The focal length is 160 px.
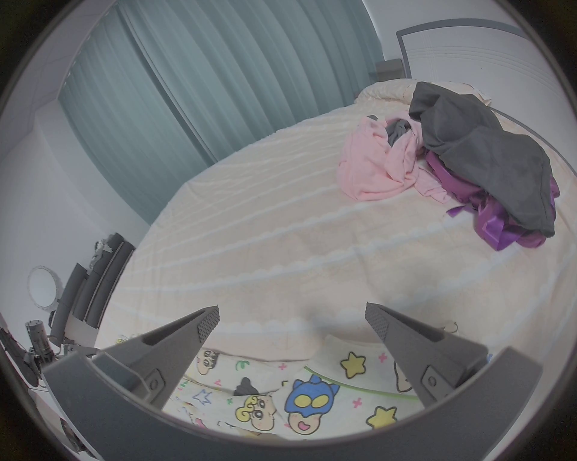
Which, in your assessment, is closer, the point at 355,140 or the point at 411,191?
the point at 411,191

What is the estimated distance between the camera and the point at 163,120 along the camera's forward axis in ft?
3.19

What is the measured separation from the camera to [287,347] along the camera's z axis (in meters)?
0.14

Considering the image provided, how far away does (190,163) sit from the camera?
128.9 centimetres

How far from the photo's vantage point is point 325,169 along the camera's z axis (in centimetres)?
34.8

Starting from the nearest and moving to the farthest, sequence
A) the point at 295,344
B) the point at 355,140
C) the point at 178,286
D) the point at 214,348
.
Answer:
the point at 295,344 → the point at 214,348 → the point at 355,140 → the point at 178,286

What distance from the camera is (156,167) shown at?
1.26 m

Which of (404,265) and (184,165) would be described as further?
(184,165)

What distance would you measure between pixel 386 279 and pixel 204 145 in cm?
159.5

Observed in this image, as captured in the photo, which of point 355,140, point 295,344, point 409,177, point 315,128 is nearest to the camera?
point 295,344

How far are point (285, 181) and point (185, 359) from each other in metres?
0.39

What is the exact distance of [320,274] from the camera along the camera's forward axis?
0.620 ft

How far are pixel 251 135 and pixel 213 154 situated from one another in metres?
0.40

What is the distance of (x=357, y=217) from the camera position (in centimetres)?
22.3

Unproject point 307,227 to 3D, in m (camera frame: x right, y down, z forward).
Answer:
(0.032, -0.005, 0.250)

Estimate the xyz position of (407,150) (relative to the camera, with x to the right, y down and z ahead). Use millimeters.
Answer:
(205, -138, 205)

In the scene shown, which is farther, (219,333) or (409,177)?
(409,177)

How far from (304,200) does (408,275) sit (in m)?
0.22

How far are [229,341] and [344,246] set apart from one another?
0.648 feet

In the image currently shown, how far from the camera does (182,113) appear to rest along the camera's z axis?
97.1 cm

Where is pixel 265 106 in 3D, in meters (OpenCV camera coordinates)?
(-0.176, -0.981, 1.012)

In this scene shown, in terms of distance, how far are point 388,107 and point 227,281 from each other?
2.894 ft

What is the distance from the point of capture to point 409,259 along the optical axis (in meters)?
0.15
